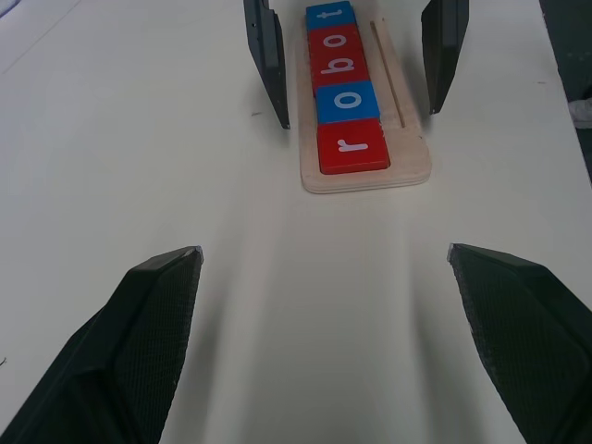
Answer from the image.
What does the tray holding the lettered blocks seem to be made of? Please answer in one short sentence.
The tray seems to be made of wood.
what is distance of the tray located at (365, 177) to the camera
Around 181 millimeters
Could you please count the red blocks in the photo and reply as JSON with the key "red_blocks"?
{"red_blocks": 3}
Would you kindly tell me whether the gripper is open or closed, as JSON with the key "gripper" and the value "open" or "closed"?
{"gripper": "open"}
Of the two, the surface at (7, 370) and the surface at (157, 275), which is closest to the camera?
The surface at (157, 275)
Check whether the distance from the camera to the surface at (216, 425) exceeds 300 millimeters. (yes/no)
No
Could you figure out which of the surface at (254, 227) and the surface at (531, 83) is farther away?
The surface at (531, 83)
